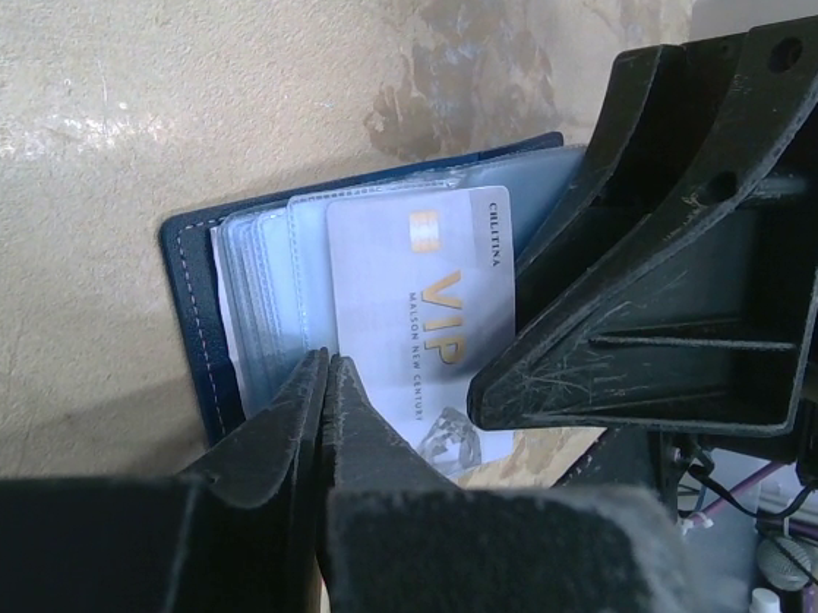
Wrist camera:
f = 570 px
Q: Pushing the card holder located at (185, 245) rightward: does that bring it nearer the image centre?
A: yes
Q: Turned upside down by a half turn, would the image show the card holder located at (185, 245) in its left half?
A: no
